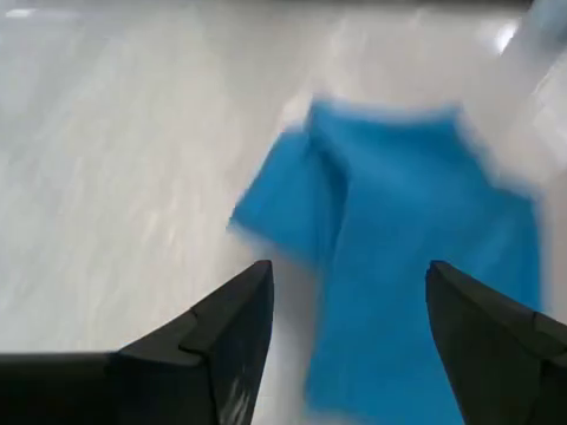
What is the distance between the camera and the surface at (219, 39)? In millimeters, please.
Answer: About 354 mm.
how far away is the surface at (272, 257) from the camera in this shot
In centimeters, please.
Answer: 24.3 cm.
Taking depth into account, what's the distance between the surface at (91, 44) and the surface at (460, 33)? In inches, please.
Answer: I get 14.3 in.
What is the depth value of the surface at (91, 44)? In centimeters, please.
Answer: Around 33.4 cm.
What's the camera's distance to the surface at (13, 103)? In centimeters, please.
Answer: I'd say 29.2 cm.
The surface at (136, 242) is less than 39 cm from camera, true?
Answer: Yes.
